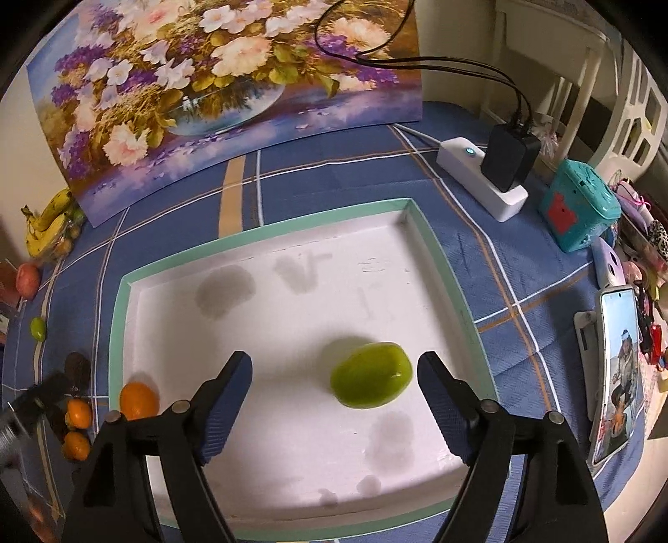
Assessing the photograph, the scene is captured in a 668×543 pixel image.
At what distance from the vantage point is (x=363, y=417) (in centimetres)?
15.8

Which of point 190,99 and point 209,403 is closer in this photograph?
point 209,403

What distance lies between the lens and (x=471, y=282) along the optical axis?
19.7cm

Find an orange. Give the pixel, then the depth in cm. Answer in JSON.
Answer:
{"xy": [138, 399], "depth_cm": 14.3}

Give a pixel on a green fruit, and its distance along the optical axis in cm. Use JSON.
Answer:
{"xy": [370, 375], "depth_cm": 13.9}

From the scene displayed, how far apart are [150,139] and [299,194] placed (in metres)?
0.248

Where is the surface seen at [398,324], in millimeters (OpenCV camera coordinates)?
(49, 28, 186)

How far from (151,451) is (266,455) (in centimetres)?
11.7

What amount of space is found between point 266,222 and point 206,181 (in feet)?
0.475

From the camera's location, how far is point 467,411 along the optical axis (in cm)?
6.8

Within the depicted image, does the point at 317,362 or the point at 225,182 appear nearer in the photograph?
the point at 317,362

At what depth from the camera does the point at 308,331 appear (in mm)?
190

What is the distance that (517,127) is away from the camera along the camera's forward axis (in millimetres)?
155

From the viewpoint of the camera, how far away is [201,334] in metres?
0.195

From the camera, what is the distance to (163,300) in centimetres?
21.2

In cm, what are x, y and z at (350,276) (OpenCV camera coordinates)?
(1.4, -0.8, 20.7)

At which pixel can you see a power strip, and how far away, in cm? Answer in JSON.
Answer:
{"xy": [480, 176], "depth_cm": 22.3}

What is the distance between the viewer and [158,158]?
10.75 inches

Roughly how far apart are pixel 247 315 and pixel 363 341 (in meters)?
0.095

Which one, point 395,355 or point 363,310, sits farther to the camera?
point 363,310

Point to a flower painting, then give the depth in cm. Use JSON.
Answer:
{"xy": [217, 92], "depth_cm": 23.4}
